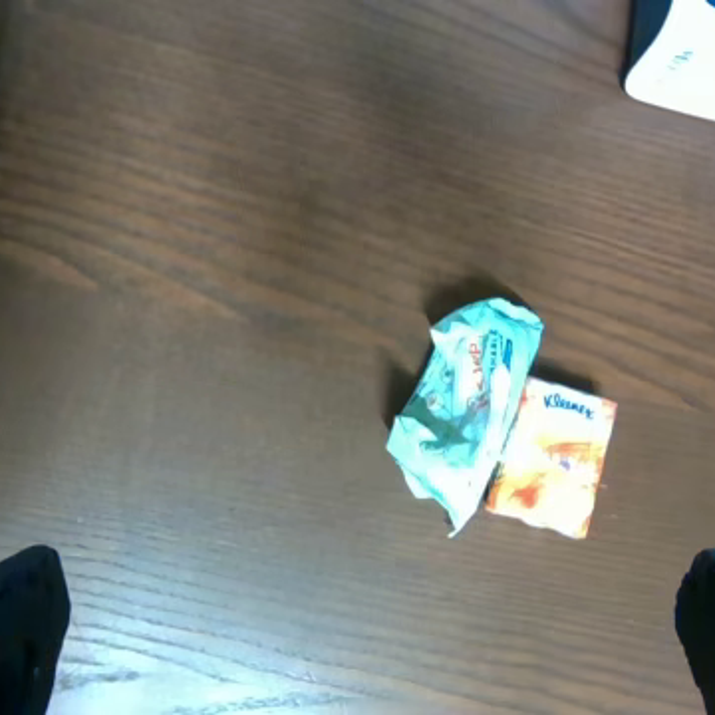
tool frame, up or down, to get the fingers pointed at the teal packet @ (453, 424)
down
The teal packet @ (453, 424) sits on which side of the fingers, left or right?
right
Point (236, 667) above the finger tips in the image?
no
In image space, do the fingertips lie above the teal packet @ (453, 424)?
no
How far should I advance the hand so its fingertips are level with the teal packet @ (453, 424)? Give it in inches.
8.0 in
